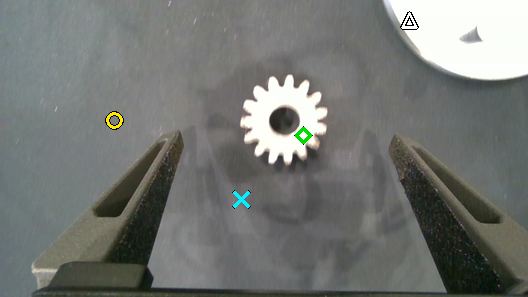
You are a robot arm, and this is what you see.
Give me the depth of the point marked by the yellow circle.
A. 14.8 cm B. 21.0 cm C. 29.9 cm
A. 14.8 cm
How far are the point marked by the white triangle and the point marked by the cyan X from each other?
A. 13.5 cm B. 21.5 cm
A. 13.5 cm
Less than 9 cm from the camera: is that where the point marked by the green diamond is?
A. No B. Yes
A. No
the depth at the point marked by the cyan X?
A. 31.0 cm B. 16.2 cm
B. 16.2 cm
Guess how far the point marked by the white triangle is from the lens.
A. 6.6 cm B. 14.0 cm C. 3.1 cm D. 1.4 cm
B. 14.0 cm
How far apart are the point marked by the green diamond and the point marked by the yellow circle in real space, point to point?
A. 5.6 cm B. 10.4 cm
B. 10.4 cm
